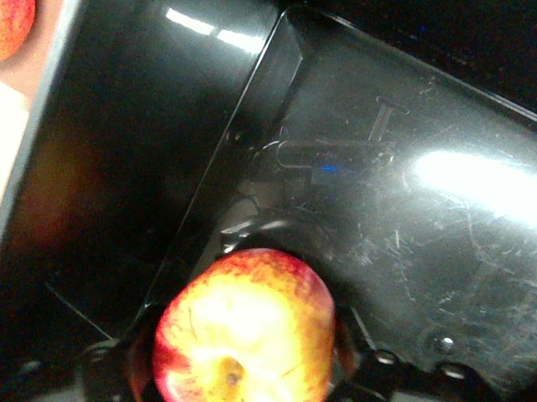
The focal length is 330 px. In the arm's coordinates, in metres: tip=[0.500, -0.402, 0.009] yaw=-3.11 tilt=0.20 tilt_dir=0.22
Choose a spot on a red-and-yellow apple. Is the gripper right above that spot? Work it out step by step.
Red-and-yellow apple: at (245, 327)
Spot straight below the gripper: (250, 327)
Error right in the image ≈ 0.012 m
Error up in the image ≈ 0.027 m
Image right, in the arm's axes = (cos(yaw), sin(yaw)) = (cos(-3.11), sin(-3.11)) = (-1.000, -0.032)
Image up, in the arm's axes = (-sin(yaw), cos(yaw)) = (0.032, -1.000)
Move = error right * image right + error up * image up = 0.012 * (-1.000, -0.032) + 0.027 * (0.032, -1.000) = (-0.011, -0.027) m
New position = tip + move = (0.500, -0.402) + (-0.011, -0.027) = (0.489, -0.429) m
Distance to move = sqrt((-0.011)^2 + (-0.027)^2) = 0.029 m
Lined up (within 0.02 m)? 0.029 >= 0.02, so no
